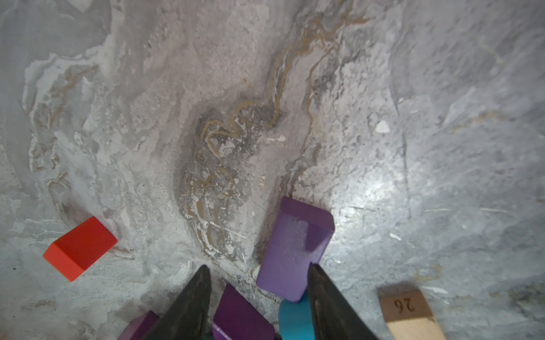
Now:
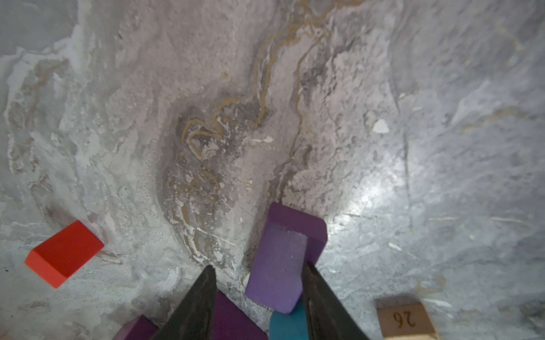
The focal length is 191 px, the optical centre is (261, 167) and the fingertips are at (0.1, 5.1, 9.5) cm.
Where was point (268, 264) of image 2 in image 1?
[279, 254]
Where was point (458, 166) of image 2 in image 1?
[450, 162]
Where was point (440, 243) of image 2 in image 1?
[436, 232]
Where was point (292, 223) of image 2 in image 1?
[301, 216]
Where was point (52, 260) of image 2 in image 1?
[71, 253]
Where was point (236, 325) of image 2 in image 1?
[245, 316]
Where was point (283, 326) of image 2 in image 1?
[291, 315]
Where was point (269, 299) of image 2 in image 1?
[279, 288]
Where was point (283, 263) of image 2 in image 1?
[293, 251]
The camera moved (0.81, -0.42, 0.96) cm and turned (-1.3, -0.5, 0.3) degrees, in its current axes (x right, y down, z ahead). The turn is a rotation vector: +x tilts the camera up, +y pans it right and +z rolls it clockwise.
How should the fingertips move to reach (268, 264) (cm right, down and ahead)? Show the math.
Same point in image 1: (279, 254)
Lens distortion: small
Corrected for the turn = (279, 254) rotated by (1.3, 0.5, -0.3) degrees = (281, 249)
Disparity in y = 249 − 264 = -15 px
Pixels from centre = 249 − 167 = 82 px
Depth = (focal length × move down − pixels from centre × move ahead) / disparity = (191 × (-0.42) − 82 × 0.96) / (-15) = (-80.22 − 78.72) / (-15) = -158.94 / (-15) = 10.6 cm
Right of the camera ≈ 0.4 cm
Down from the camera ≈ 5.1 cm
Offset = (right, down, depth) − fingertips = (0.4, 5.1, 10.6) − (0.1, 5.1, 9.5) = (0.3, 0.0, 1.1) cm
Between the fingers? maybe
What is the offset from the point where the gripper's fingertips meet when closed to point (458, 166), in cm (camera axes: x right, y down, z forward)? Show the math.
Same point in image 1: (450, 162)
Lens distortion: small
Corrected for the turn = (450, 162) rotated by (1.3, 0.5, -0.3) degrees = (453, 157)
Disparity in y = 157 − 166 = -9 px, too small to triangulate
Depth ≈ 7.6 cm
Right of the camera = (x − centre x) × depth / focal length = (458 − 261) × 7.6 / 191 = 7.8 cm
Down from the camera = (y − centre y) × depth / focal length = (166 − 167) × 7.6 / 191 = 0.0 cm
Offset = (right, down, depth) − fingertips = (7.8, 0.0, 7.6) − (0.1, 5.1, 9.5) = (7.7, -5.1, -1.9) cm
Between the fingers? no
